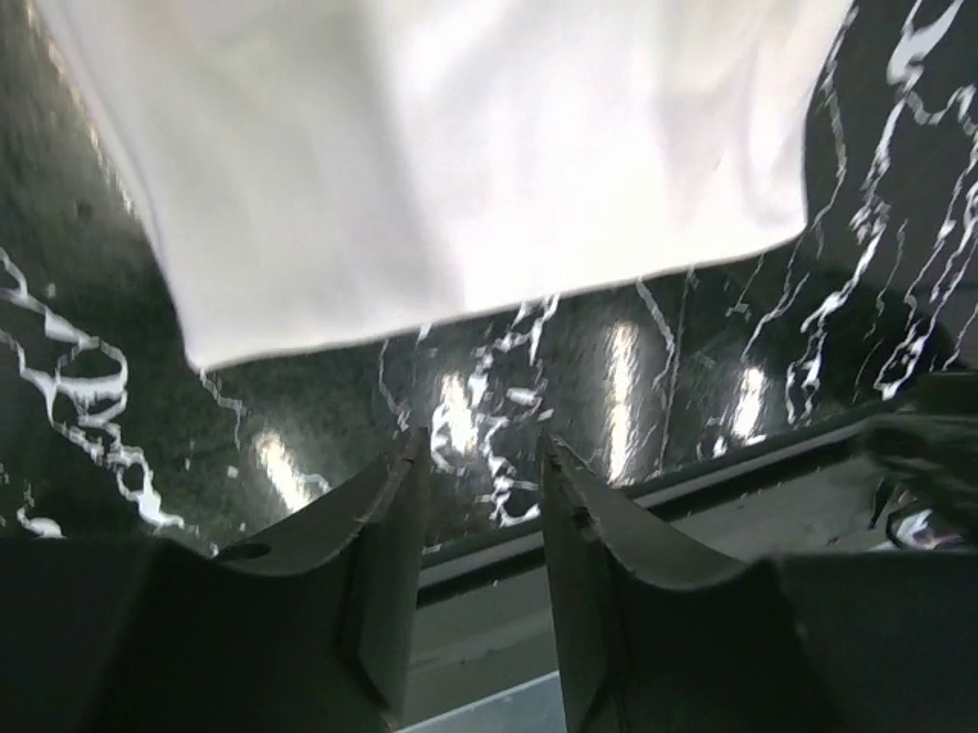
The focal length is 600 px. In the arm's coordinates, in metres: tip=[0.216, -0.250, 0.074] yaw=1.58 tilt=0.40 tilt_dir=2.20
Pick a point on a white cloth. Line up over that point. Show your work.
White cloth: at (347, 171)
Spot straight below the gripper: (421, 319)
Offset right in the picture ≈ -0.018 m
Offset up in the picture ≈ 0.051 m
Picture right, in the arm's axes = (cos(yaw), sin(yaw)) = (cos(1.58), sin(1.58)) = (-0.009, 1.000)
Picture up, in the arm's axes = (-sin(yaw), cos(yaw)) = (-1.000, -0.009)
Move = offset right · picture right + offset up · picture up = -0.018 · (-0.009, 1.000) + 0.051 · (-1.000, -0.009) = (-0.051, -0.018) m
New position = tip + move = (0.216, -0.250) + (-0.051, -0.018) = (0.165, -0.268) m
Distance to move = √((-0.051)² + (-0.018)²) = 0.054 m
Already lined up (within 0.02 m)? 0.054 ≥ 0.02, so no
